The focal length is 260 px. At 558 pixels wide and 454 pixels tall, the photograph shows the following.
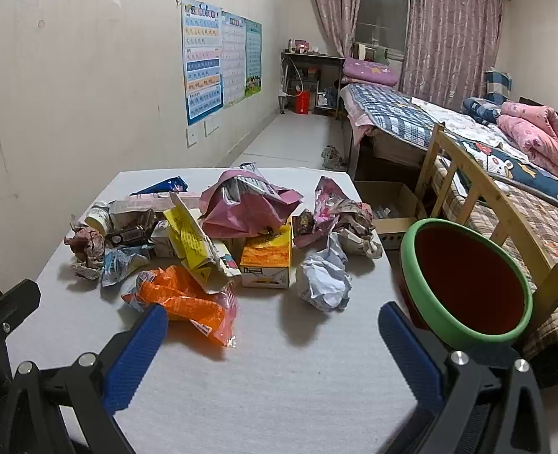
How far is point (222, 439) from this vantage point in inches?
6.43

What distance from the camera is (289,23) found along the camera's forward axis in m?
2.35

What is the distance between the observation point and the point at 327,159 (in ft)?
5.29

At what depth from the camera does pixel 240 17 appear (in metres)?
1.22

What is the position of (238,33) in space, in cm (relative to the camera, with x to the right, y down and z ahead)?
(-24.1, -120.2, 126.1)

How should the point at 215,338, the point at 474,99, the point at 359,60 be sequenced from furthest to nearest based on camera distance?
the point at 359,60 > the point at 474,99 > the point at 215,338

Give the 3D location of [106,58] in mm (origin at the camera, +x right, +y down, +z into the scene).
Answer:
(-478, -476, 483)

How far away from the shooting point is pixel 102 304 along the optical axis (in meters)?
0.26

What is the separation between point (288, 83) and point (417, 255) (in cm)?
281.4

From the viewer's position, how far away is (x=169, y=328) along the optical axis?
24.8 centimetres

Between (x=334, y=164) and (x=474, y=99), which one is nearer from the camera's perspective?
(x=334, y=164)

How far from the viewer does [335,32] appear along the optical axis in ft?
7.53

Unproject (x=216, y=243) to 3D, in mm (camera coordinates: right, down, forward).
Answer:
(-71, 19, 287)

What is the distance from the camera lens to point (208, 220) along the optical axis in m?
0.27

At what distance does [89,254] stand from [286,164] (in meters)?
1.46

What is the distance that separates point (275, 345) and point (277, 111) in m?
2.76

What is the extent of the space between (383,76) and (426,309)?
2.71 metres

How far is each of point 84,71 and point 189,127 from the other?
0.62 meters

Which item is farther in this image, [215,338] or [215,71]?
[215,71]

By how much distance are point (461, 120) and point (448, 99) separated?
158.2 cm

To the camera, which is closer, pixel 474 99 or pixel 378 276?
pixel 378 276

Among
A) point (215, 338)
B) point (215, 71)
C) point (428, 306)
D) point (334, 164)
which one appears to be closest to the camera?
point (215, 338)

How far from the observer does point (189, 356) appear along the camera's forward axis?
0.23 meters
